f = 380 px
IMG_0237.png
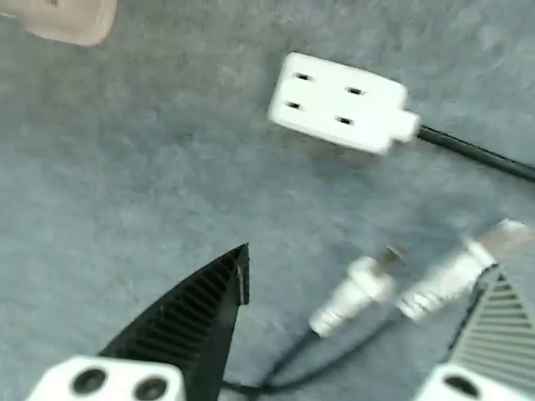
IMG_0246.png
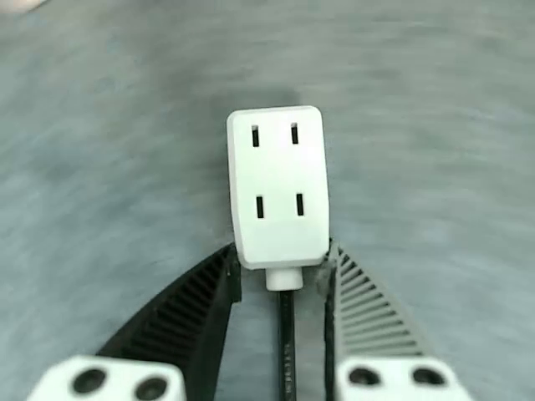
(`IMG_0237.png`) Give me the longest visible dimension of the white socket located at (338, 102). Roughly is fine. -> roughly 0.06 m
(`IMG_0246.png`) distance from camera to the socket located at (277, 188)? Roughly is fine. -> roughly 0.12 m
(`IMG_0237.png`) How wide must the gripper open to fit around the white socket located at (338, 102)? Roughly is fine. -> roughly 0.03 m
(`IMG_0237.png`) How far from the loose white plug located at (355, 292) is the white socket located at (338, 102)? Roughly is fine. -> roughly 0.08 m
